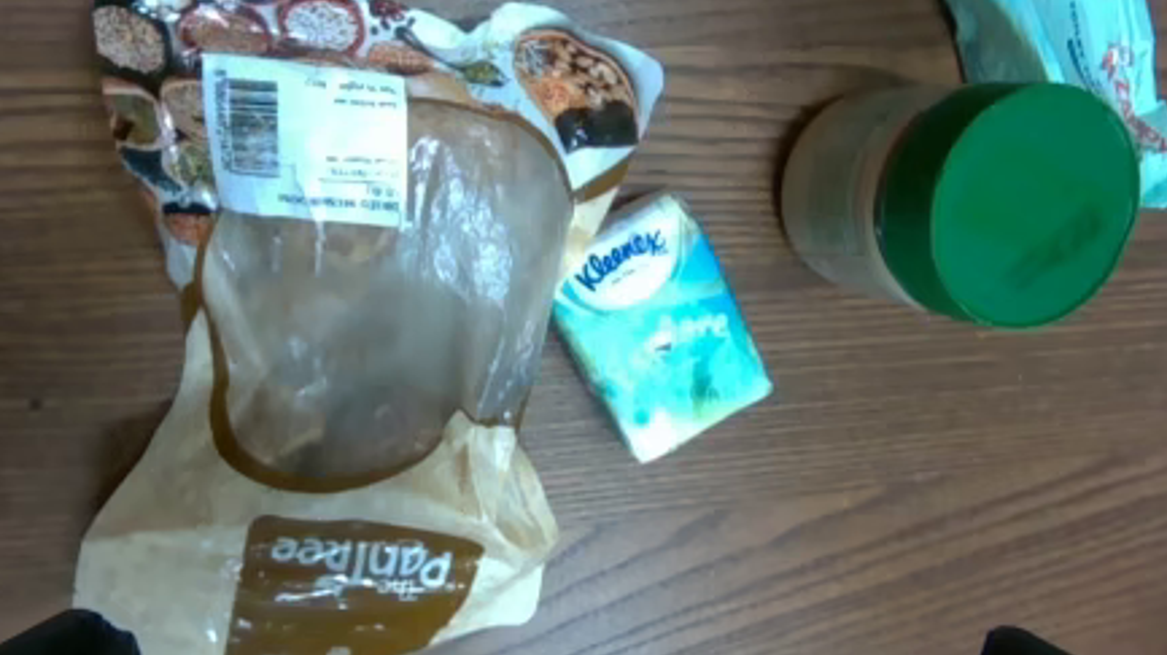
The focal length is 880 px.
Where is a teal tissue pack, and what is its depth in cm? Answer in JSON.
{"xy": [645, 311], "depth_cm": 27.4}
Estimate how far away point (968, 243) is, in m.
0.231
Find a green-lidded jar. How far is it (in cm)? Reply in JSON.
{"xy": [958, 190], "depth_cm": 22.7}
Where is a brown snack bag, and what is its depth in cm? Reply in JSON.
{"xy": [375, 152], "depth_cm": 22.0}
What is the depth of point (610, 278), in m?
0.271
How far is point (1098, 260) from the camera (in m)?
0.242
